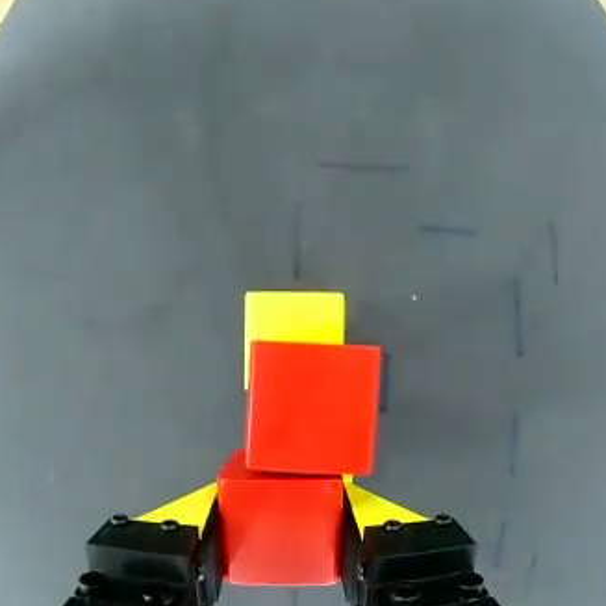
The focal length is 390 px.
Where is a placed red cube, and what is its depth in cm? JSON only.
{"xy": [315, 406], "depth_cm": 8.4}
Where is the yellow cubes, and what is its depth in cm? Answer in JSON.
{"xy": [293, 314], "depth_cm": 11.7}
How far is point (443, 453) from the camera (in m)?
0.200
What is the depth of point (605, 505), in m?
0.195
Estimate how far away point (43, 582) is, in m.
0.206
